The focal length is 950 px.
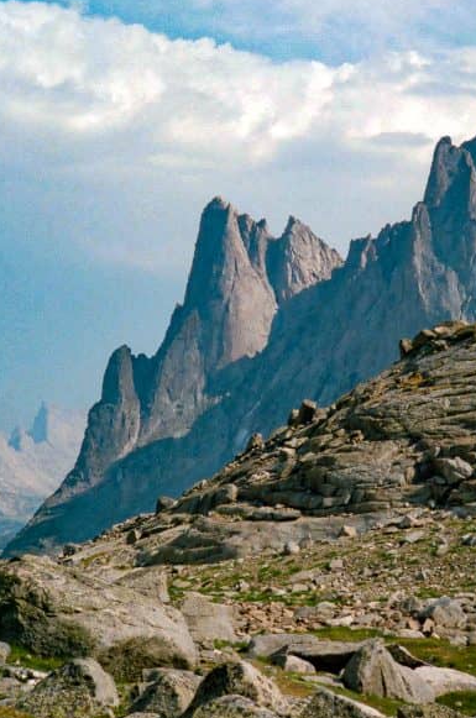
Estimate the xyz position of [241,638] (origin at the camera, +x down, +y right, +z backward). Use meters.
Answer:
(9.61, 0.17, -34.02)

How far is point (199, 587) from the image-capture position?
46481mm

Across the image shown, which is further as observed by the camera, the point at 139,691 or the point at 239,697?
the point at 139,691

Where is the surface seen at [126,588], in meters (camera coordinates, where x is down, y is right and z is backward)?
(7.16, -3.44, -30.92)

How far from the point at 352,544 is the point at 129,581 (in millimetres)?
14143

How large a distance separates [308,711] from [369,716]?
1.22 meters

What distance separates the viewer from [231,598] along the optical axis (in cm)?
4322

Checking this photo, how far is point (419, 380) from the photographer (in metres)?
72.1

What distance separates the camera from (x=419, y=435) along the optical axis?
61711 millimetres

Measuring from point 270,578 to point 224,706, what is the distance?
27.4 m

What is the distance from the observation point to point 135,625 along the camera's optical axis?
2704 cm

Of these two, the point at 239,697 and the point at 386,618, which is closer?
the point at 239,697

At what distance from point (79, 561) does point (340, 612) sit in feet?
94.5

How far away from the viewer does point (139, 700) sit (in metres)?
22.1

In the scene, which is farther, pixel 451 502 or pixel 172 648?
pixel 451 502

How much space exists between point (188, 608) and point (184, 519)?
3247cm

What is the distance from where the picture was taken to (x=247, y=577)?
4758cm

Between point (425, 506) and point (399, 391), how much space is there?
1757 cm

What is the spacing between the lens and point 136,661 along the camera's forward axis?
26.5m

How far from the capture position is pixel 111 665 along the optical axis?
1040 inches

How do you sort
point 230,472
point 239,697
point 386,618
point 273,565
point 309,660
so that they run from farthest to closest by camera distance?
1. point 230,472
2. point 273,565
3. point 386,618
4. point 309,660
5. point 239,697

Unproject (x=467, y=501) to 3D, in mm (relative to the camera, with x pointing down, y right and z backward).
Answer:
(7811, 12674, -52677)

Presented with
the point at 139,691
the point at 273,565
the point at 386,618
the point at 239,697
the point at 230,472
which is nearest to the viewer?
the point at 239,697
